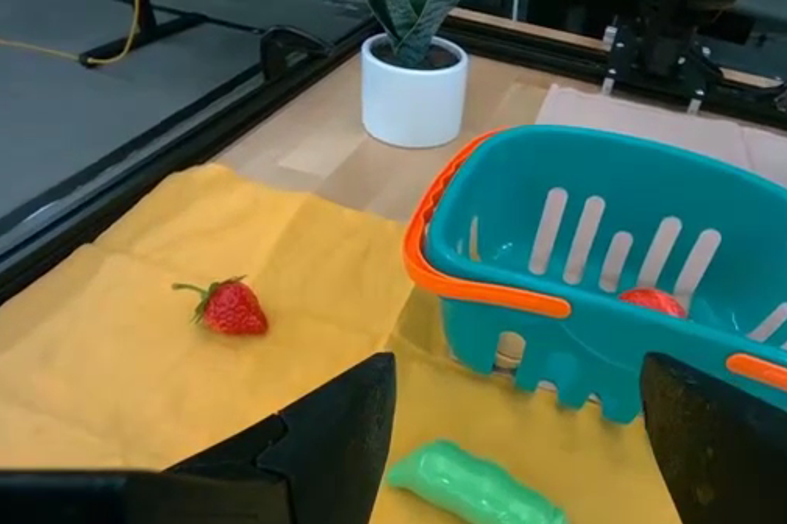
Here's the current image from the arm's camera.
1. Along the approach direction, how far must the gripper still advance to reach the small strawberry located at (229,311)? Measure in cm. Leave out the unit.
16.1
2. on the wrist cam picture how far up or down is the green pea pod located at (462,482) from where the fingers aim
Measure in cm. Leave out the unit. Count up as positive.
-10.2
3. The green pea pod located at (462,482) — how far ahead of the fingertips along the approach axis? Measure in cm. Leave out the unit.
8.2
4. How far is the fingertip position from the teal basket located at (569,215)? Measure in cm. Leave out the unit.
25.5
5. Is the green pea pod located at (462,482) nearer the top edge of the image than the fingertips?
no
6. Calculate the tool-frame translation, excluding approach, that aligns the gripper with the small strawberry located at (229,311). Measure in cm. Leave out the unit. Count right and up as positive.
(-14.1, -5.3)
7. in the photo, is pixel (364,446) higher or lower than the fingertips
lower
